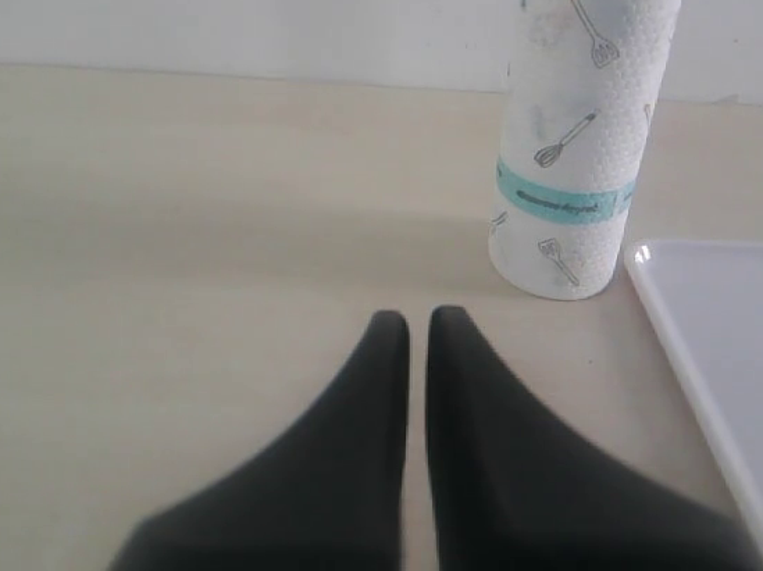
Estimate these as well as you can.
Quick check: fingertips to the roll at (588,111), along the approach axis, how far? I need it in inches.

9.6

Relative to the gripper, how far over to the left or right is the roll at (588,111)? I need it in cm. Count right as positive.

8.5

